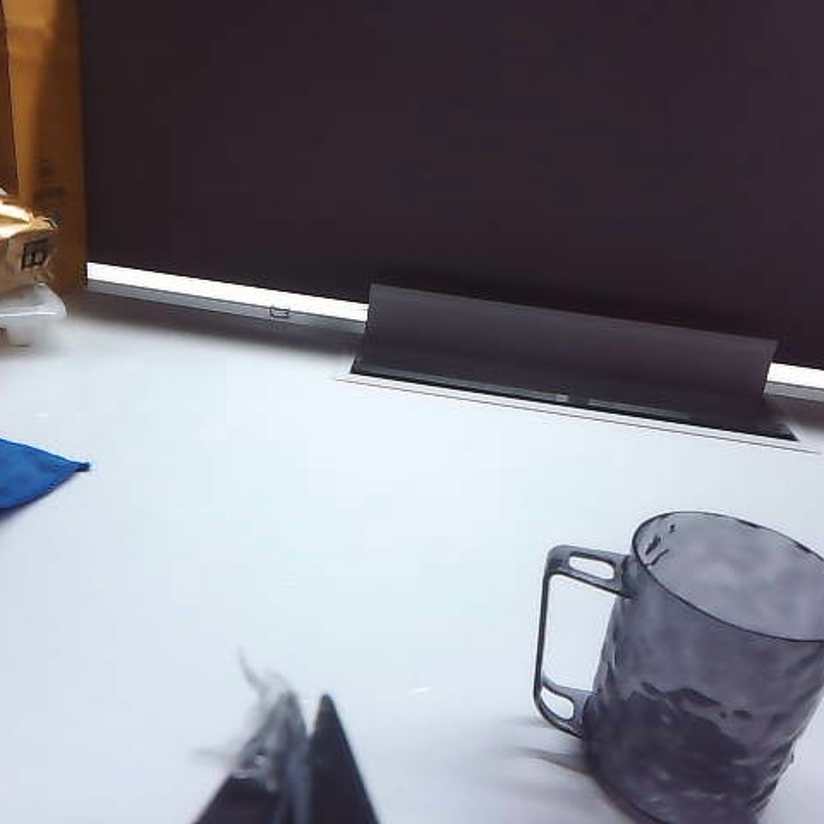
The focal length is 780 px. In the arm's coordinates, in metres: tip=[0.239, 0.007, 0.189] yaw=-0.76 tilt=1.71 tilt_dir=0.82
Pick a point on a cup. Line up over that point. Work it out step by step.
Cup: pixel (709, 672)
Going straight down, the gripper lands: below the image
Gap right in the image: about 0.124 m
Gap up in the image: about 0.135 m
Image right, in the arm's axes = (cos(yaw), sin(yaw)) = (cos(-0.76), sin(-0.76)) = (0.725, -0.689)
Image up, in the arm's axes = (-sin(yaw), cos(yaw)) = (0.689, 0.725)
Move = gap right * image right + gap up * image up = 0.124 * (0.725, -0.689) + 0.135 * (0.689, 0.725) = (0.183, 0.012) m
Target = tip + move = (0.239, 0.007) + (0.183, 0.012) = (0.422, 0.019) m
Distance to move = sqrt(0.183^2 + 0.012^2) = 0.183 m
Lined up before moving (within 0.02 m)? 0.183 >= 0.02, so no
